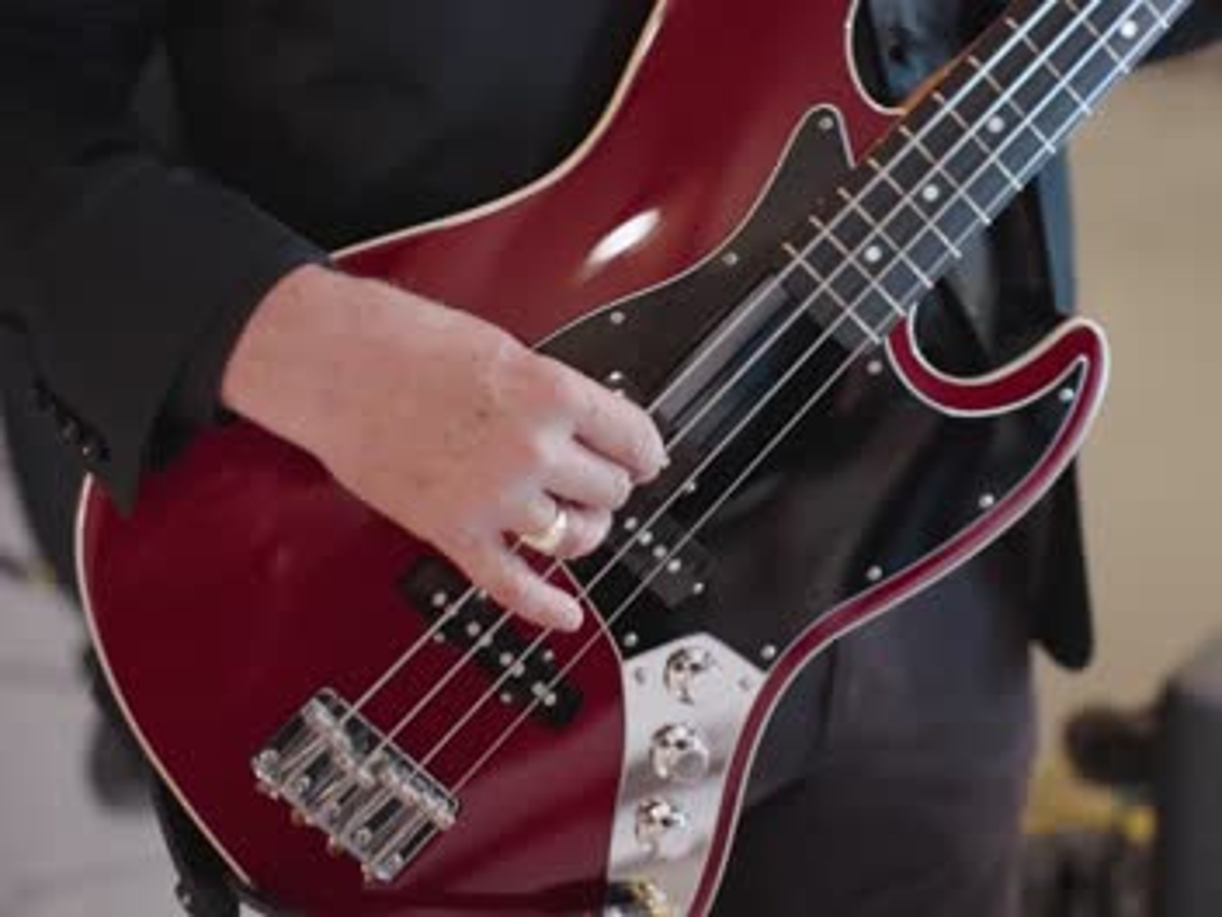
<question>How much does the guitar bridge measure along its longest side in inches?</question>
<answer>2.9 inches or so.</answer>
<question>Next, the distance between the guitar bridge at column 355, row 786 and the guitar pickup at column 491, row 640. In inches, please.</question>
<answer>Looks like 3.1 inches.</answer>
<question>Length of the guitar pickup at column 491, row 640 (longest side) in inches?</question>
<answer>Around 3.5 inches, longest side.</answer>
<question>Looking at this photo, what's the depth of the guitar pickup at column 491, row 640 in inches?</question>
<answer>I'd estimate 46.4 inches.</answer>
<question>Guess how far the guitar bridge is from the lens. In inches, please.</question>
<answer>Approximately 45.8 inches.</answer>
